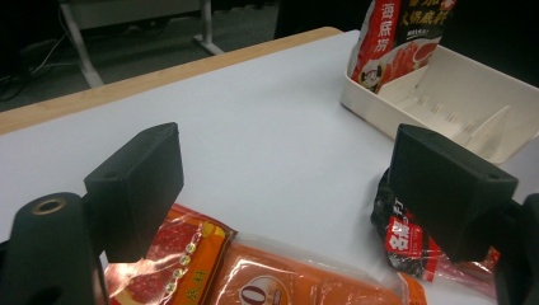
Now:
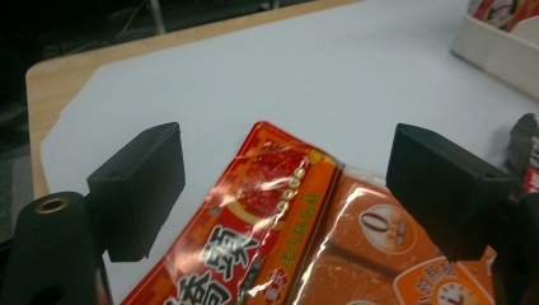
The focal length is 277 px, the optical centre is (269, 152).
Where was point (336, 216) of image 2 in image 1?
[218, 294]
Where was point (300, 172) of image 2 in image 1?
[192, 247]
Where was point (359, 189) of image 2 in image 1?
[242, 262]
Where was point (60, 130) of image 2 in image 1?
out of view
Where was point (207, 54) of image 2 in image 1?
[111, 119]
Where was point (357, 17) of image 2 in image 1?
[263, 71]
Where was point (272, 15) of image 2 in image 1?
[185, 70]
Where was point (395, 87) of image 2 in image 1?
[291, 143]
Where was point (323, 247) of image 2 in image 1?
out of view
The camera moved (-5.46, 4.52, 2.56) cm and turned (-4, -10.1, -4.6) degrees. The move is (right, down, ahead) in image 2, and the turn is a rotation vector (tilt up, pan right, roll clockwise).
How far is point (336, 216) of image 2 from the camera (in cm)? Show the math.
Match in image 1: (218, 294)
Lens distortion: small
With the camera's turn undone = (218, 294) rotated by (4, 10.1, 4.6) degrees = (258, 266)
Parallax in x = 258 - 336 = -78 px
Pixels from centre = 258 - 269 = -11 px
Depth = (focal length · move right - pixels from centre · move ahead) / parallax = (277 · (-5.46) - (-11) · 2.56) / (-78) = (-1512.42 - (-28.16)) / (-78) = -1484.26 / (-78) = 19.0 cm
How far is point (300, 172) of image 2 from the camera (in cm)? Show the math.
Match in image 1: (192, 247)
Lens distortion: small
With the camera's turn undone = (192, 247) rotated by (4, 10.1, 4.6) degrees = (237, 219)
Parallax in x = 237 - 300 = -63 px
Pixels from centre = 237 - 269 = -32 px
Depth = (focal length · move right - pixels from centre · move ahead) / parallax = (277 · (-5.46) - (-32) · 2.56) / (-63) = (-1512.42 - (-81.92)) / (-63) = -1430.5 / (-63) = 22.7 cm
